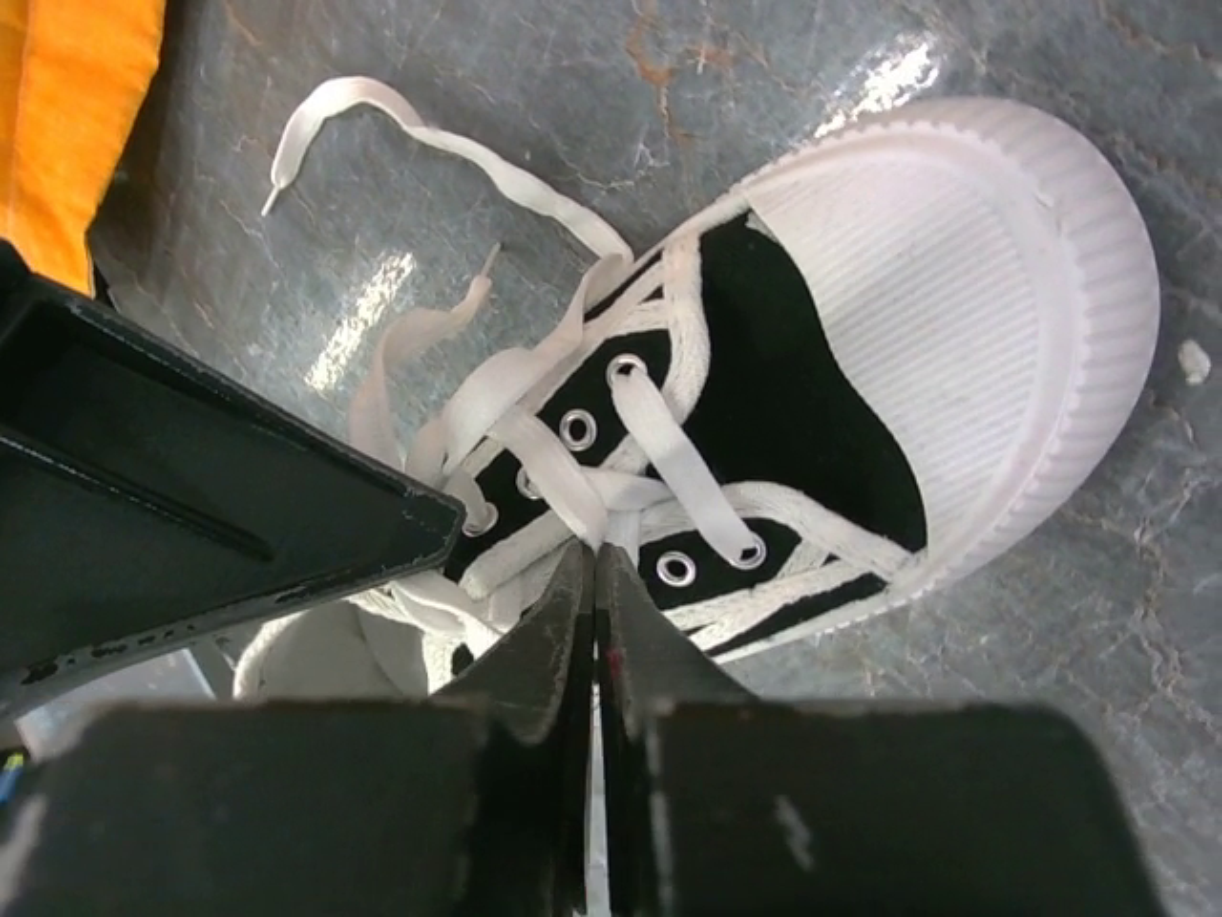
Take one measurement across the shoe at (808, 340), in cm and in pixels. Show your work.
Real size ≈ 15.3 cm
Opposite edges: (361, 387), (1157, 305)
Apparent size = sqrt((1157 - 361)^2 + (387 - 305)^2) = 800 px
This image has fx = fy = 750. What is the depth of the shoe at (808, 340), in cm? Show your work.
Distance = focal length * real size / apparent size = 750 * 15.3 / 800 = 14.3 cm
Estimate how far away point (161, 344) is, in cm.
12.3
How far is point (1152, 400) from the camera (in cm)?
14.6
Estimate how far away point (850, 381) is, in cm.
14.2
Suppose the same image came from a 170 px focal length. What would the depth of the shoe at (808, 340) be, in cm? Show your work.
Distance = focal length * real size / apparent size = 170 * 15.3 / 800 = 3.3 cm
